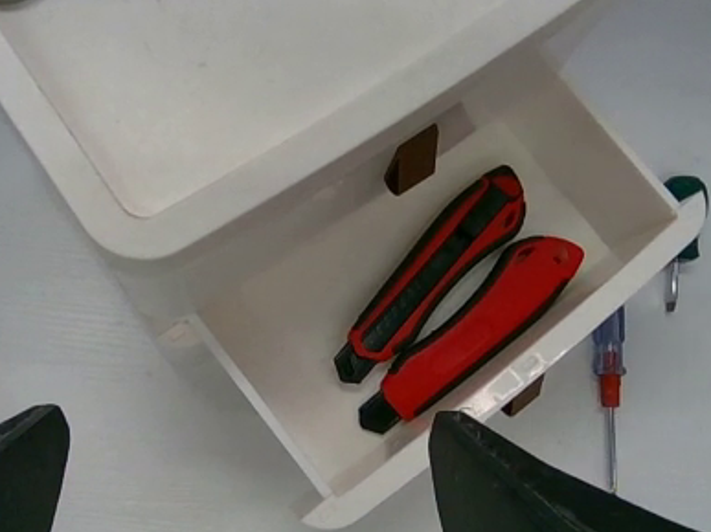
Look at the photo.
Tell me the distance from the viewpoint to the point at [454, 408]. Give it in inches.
14.0in
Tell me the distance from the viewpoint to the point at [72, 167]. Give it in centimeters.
24.3cm
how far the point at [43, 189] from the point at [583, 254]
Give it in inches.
14.2in
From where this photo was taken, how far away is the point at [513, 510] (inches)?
3.9in
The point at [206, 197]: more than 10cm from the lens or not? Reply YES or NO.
YES
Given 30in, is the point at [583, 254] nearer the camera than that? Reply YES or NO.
YES
